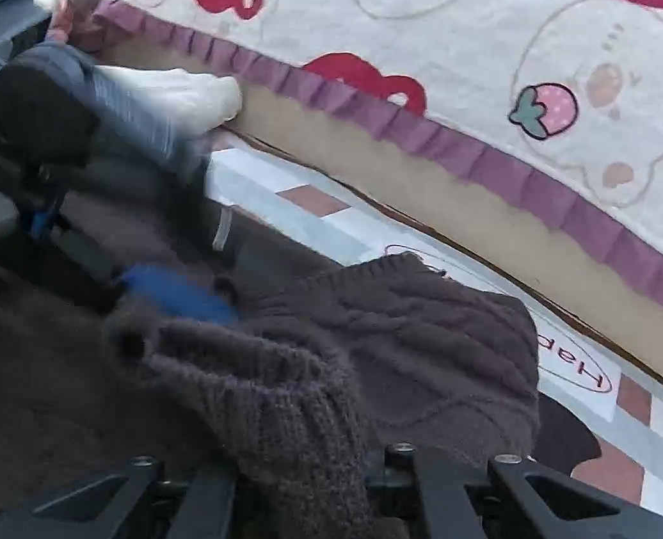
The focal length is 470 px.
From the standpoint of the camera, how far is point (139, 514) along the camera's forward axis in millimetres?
66

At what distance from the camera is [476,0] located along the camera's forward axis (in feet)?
1.507

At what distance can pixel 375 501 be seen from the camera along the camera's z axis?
8.8cm

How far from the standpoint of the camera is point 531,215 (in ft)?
1.632

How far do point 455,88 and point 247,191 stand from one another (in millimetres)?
271

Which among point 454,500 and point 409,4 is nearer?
point 454,500

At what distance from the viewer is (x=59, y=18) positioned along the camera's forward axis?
69.1 centimetres

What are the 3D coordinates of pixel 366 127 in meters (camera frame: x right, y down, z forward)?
(0.045, -0.182, 0.591)

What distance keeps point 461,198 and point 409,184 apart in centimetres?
7.0

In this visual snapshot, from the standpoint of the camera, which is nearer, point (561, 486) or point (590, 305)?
point (561, 486)

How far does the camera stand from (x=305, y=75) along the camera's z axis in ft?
2.037

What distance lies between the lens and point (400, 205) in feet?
1.953

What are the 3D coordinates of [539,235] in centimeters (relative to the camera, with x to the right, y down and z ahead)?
(23.2, -4.2, 49.7)

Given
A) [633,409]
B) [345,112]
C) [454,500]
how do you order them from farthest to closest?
[345,112]
[633,409]
[454,500]

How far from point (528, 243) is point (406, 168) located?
0.575 feet

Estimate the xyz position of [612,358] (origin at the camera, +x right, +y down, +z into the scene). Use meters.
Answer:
(0.314, 0.091, 0.457)

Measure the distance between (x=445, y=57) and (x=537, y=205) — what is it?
0.648 feet

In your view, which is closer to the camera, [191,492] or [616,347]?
[191,492]

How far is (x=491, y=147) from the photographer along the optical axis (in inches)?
19.80

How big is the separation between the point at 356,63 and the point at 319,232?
239 millimetres

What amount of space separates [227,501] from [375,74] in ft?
1.876

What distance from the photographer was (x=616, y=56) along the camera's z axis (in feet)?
1.275

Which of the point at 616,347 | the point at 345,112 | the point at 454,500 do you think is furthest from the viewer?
the point at 345,112
